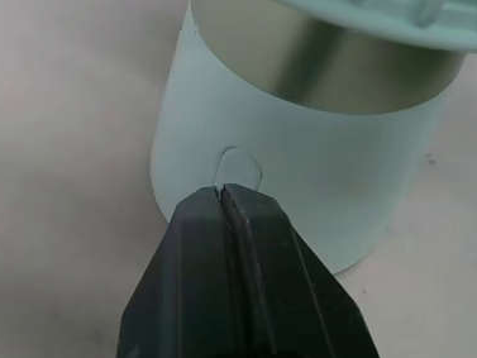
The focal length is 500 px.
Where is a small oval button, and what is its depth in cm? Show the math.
Location: (238, 167)
Endpoints: (218, 167), (260, 169)
Size in pixels = √((260 - 218)² + (169 - 167)²) = 42 px
Real size ≈ 1.0 cm
Depth = focal length · real size / size in pixels = 500 · 1.0 / 42 = 11.9 cm
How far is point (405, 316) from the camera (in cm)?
13.4
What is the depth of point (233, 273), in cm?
7.0
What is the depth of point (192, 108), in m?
0.118
